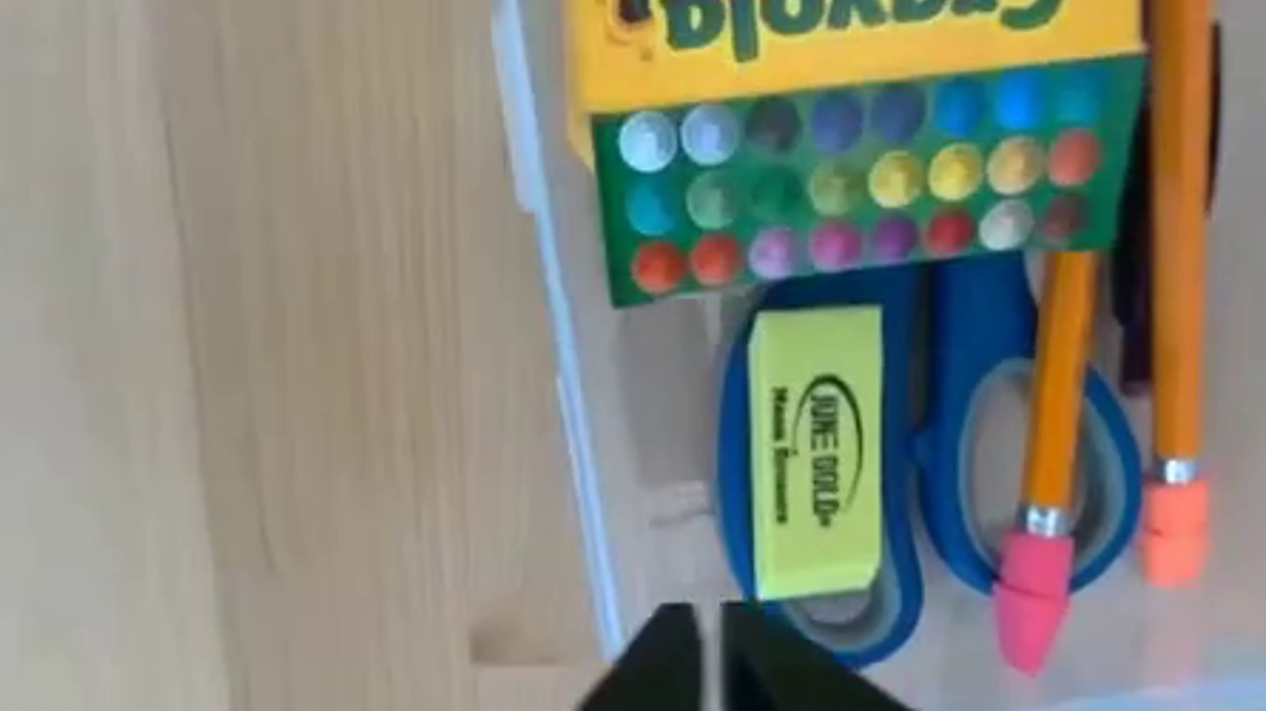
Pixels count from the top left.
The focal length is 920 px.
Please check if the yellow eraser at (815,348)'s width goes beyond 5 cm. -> No.
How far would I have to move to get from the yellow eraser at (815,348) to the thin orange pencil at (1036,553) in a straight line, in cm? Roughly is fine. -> My estimate is 5 cm.
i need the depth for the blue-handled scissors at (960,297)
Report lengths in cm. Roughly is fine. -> The depth is 15 cm.
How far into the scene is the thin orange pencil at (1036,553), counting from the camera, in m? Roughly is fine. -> The thin orange pencil at (1036,553) sits about 0.15 m away.
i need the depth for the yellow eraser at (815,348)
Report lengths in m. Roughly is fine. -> It's 0.14 m away.
